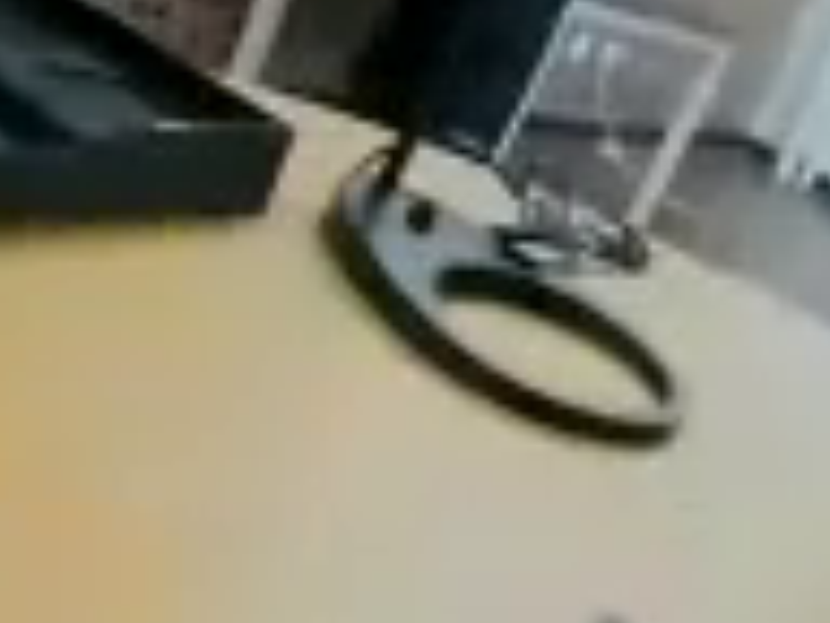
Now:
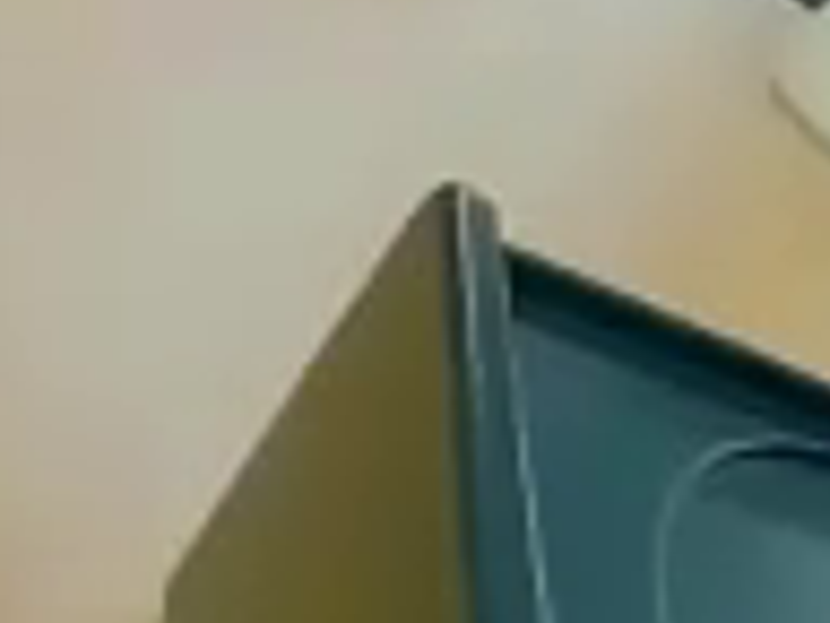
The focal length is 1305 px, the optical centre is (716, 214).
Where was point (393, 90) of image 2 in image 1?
[584, 557]
